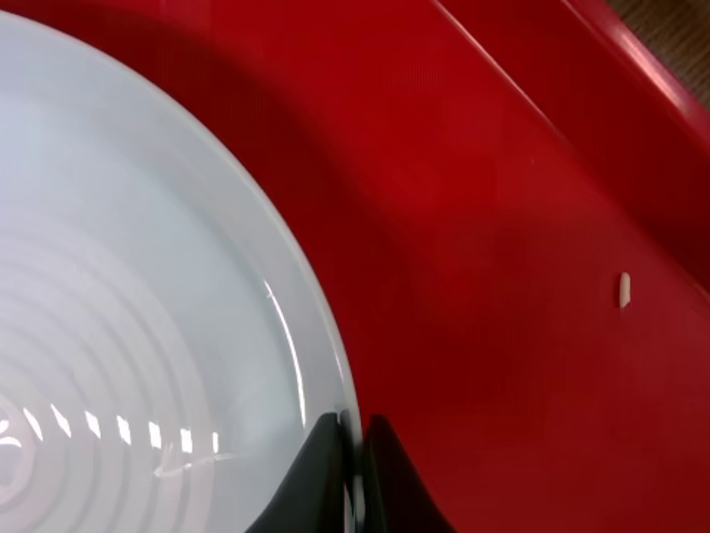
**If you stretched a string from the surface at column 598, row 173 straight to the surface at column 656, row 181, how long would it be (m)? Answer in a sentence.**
Measured in 3D, the distance from the surface at column 598, row 173 to the surface at column 656, row 181 is 0.011 m.

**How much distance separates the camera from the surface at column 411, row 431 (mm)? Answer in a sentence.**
From where the picture was taken, the surface at column 411, row 431 is about 107 mm away.

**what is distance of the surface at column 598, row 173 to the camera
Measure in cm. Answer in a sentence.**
The distance from the camera to the surface at column 598, row 173 is 9.9 cm.

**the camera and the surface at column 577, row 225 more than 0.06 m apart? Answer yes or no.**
Yes

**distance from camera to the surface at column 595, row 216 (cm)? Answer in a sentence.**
In camera coordinates, the surface at column 595, row 216 has a depth of 10.0 cm.

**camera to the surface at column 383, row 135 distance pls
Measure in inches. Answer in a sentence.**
Seen from the camera, the surface at column 383, row 135 lies at a depth of 4.1 in.

